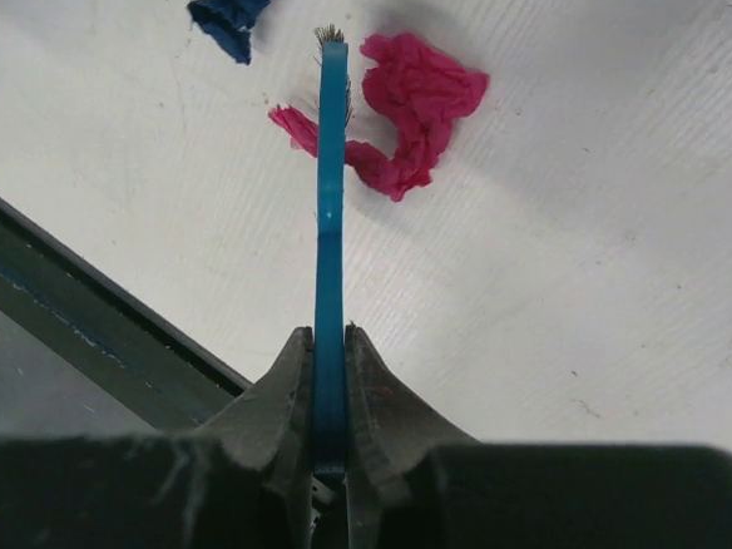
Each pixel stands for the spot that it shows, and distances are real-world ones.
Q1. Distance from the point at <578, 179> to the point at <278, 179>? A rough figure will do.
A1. ~15 cm

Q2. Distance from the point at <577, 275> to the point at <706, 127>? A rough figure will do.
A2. ~8 cm

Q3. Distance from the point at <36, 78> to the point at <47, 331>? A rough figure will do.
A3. ~27 cm

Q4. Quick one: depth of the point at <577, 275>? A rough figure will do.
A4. ~26 cm

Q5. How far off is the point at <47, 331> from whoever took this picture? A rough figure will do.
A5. ~51 cm

